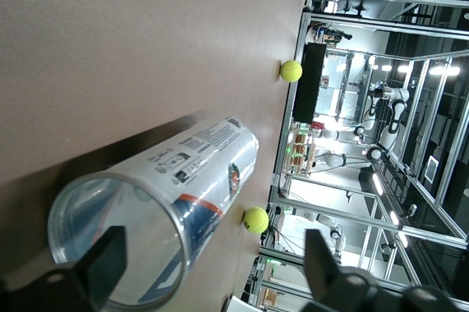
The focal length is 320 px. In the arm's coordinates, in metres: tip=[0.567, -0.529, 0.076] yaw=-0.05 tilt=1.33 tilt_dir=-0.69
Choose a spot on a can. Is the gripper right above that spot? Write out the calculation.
Can: pixel (170, 194)
Going straight down, the gripper lands at: (197, 242)
Offset right in the image ≈ 0.007 m (measured in the arm's xy plane; from this camera angle, the point appears left of the landing spot)
Offset up in the image ≈ 0.027 m
Image right, in the arm's axes = (cos(yaw), sin(yaw)) = (cos(-0.05), sin(-0.05)) = (0.999, -0.050)
Image up, in the arm's axes = (-sin(yaw), cos(yaw)) = (0.050, 0.999)
Move = offset right × image right + offset up × image up = 0.007 × (0.999, -0.050) + 0.027 × (0.050, 0.999) = (0.008, 0.027) m
Goal = tip + move = (0.567, -0.529) + (0.008, 0.027) = (0.575, -0.502) m
Length of the move = √(0.008² + 0.027²) = 0.028 m
Lined up (within 0.02 m)? 0.028 ≥ 0.02, so no
